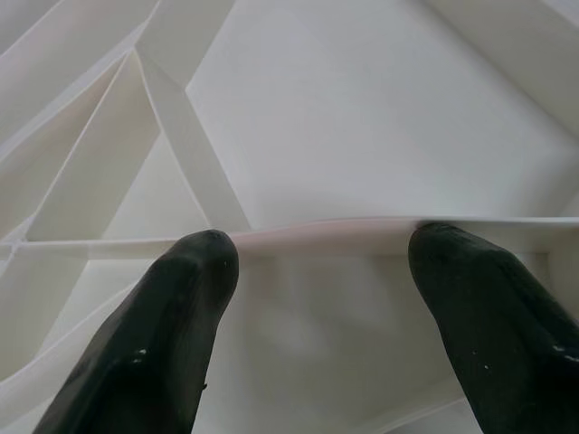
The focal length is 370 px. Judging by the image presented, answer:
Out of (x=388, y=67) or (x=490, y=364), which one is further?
(x=388, y=67)

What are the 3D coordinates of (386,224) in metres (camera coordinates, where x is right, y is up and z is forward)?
(0.027, -0.003, 0.107)

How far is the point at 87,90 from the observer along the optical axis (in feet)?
0.572

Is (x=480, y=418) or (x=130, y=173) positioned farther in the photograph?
(x=130, y=173)

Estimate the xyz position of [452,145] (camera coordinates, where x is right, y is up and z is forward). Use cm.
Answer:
(5.2, 2.3, 11.8)

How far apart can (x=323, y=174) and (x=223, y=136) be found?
5.4cm

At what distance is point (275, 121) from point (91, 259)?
0.100m

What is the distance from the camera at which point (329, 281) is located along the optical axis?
116 millimetres

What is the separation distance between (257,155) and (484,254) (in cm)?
9.7

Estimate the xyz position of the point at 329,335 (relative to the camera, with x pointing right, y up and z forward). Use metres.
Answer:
(0.011, -0.037, 0.111)

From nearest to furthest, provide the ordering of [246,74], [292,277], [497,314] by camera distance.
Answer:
[497,314] < [292,277] < [246,74]

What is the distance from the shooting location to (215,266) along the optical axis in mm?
84

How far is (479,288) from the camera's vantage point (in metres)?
0.067

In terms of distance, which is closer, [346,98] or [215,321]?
[215,321]

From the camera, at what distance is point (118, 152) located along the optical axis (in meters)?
0.166

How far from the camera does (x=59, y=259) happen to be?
15.7cm

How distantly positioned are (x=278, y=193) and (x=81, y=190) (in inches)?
3.59

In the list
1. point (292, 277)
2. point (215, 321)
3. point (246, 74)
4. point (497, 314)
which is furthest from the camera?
point (246, 74)

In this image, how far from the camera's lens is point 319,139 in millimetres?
137

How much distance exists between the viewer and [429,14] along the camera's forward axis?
0.449 feet

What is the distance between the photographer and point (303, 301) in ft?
0.383

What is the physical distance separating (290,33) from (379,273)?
112 millimetres
